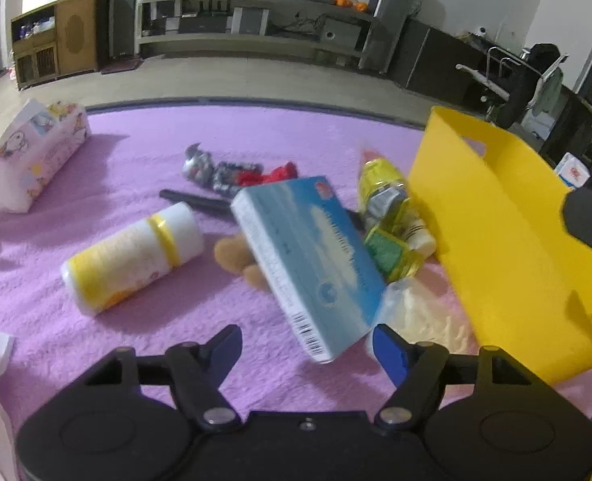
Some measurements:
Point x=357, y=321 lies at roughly 19.2 centimetres from the camera.
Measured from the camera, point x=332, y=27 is 180.1 centimetres away.
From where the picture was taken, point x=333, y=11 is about 170.7 centimetres away.
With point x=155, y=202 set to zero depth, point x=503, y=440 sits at -22.7 centimetres.
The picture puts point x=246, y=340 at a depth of 19.7 centimetres.
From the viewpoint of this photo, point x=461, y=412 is 5.2 centimetres away.
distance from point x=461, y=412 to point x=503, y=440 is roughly 1.3 centimetres
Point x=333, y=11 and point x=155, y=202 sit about 221.7 centimetres from each other.
